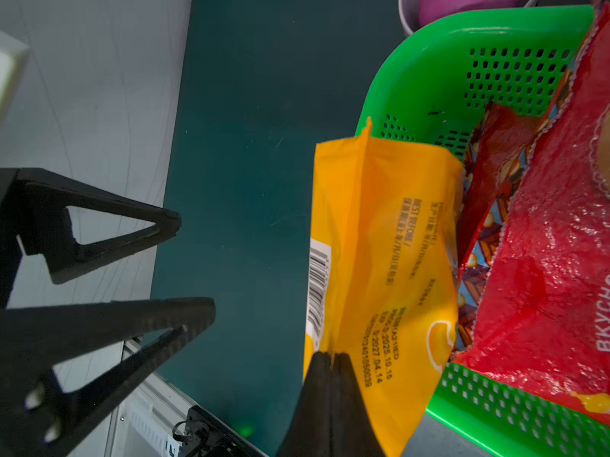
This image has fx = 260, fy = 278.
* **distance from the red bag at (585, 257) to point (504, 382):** 8.6 centimeters
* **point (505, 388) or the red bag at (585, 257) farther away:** Point (505, 388)
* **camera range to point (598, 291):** 14.0 centimeters
